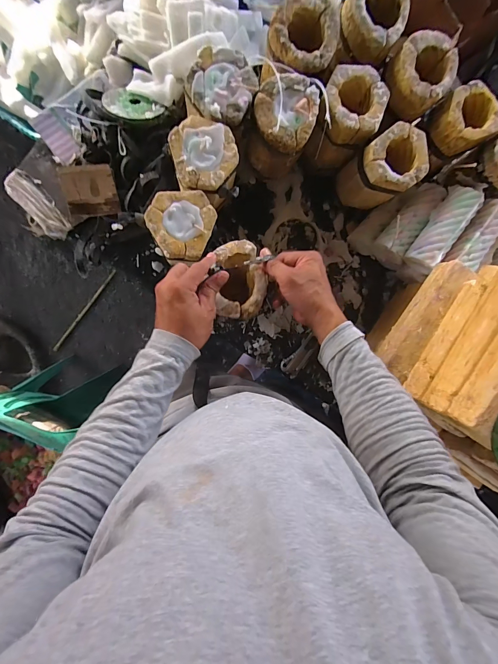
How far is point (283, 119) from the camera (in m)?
0.451
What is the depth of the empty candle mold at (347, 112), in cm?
51.3
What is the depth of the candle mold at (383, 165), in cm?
51.8
